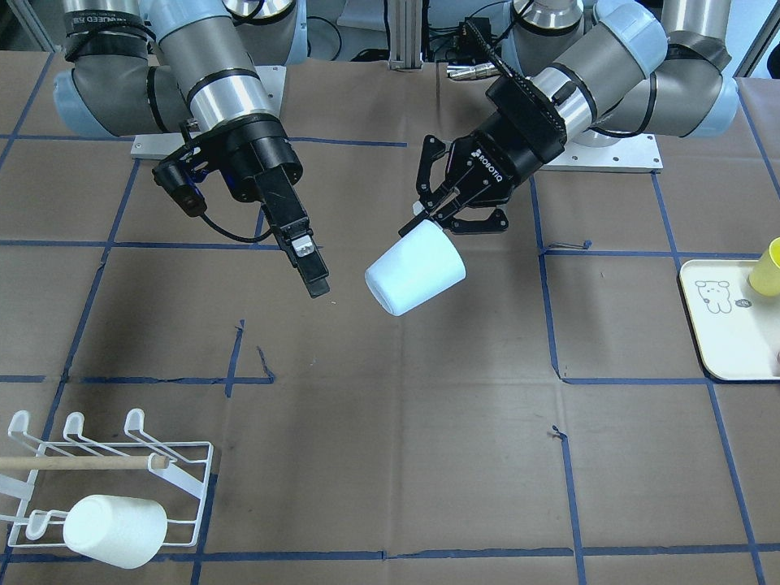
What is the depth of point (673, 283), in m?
0.962
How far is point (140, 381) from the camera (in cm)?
83.4
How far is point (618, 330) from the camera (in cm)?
91.5
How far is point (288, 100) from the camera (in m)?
1.141
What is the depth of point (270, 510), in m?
0.757
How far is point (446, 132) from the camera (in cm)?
111.2
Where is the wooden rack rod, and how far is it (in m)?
(147, 461), 0.609 m
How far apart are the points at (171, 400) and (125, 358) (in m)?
0.106
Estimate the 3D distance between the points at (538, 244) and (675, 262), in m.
0.242
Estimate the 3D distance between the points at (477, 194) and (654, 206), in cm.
59.1
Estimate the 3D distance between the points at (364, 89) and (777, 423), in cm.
96.1
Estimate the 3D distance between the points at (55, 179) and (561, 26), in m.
0.913
